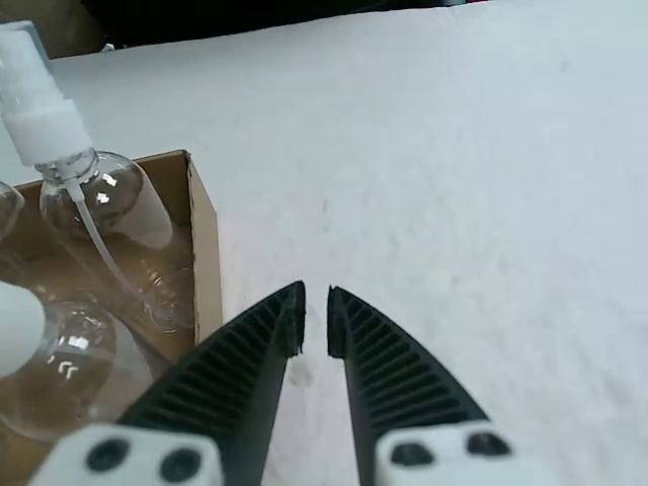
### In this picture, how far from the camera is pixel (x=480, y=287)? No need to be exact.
26 centimetres.

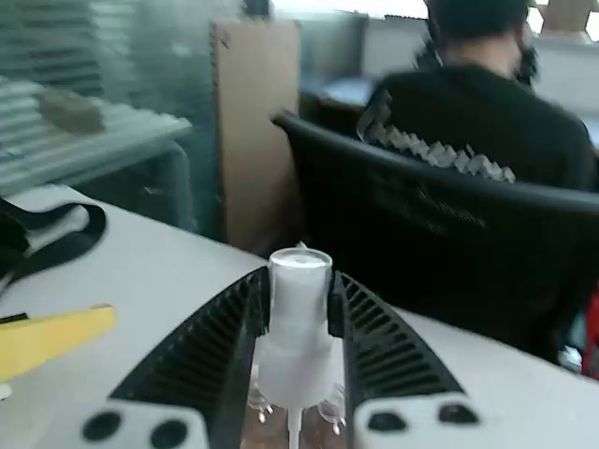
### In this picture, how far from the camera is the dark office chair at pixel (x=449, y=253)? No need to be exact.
63 centimetres.

